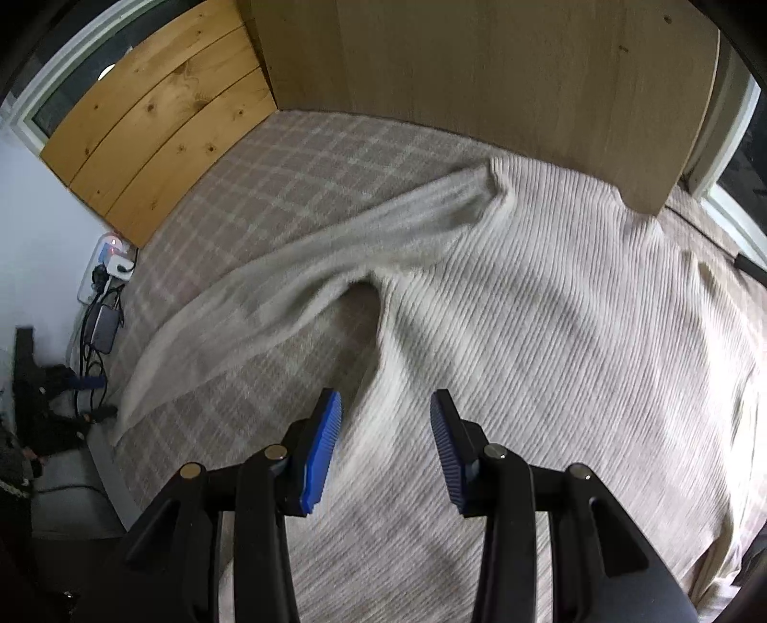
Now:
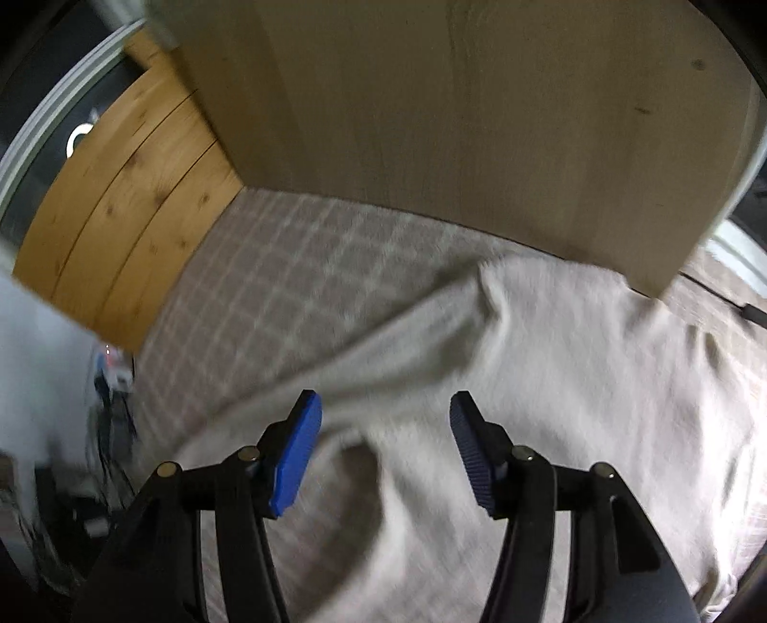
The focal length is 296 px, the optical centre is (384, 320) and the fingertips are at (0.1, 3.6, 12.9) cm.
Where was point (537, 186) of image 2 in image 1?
[541, 105]
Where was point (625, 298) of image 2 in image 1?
[621, 211]
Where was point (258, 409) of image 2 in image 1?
[261, 269]
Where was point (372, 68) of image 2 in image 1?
[414, 8]
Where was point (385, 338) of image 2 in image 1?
[400, 204]
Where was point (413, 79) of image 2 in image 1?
[446, 18]
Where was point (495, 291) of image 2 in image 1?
[503, 177]
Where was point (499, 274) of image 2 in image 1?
[507, 166]
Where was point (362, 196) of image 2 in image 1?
[389, 113]
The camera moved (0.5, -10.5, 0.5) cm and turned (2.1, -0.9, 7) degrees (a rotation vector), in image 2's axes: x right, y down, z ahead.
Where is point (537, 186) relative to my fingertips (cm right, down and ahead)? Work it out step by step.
Match in image 1: (541, 105)
Lens distortion: too large to triangulate
Estimated depth: about 19.2 cm
Right of the camera: about 12.0 cm
Down from the camera: about -10.5 cm
Offset = (right, down, depth) - fingertips = (12.0, -10.5, 19.2) - (0.1, 3.6, 12.9) = (11.9, -14.1, 6.3) cm
Between the fingers? no
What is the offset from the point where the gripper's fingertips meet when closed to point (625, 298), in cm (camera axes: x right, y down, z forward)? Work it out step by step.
Match in image 1: (621, 211)
Lens distortion: too large to triangulate
Estimated depth: about 18.6 cm
Right of the camera: about 20.2 cm
Down from the camera: about -1.8 cm
Offset = (right, down, depth) - fingertips = (20.2, -1.8, 18.6) - (0.1, 3.6, 12.9) = (20.1, -5.4, 5.7) cm
Between the fingers? no
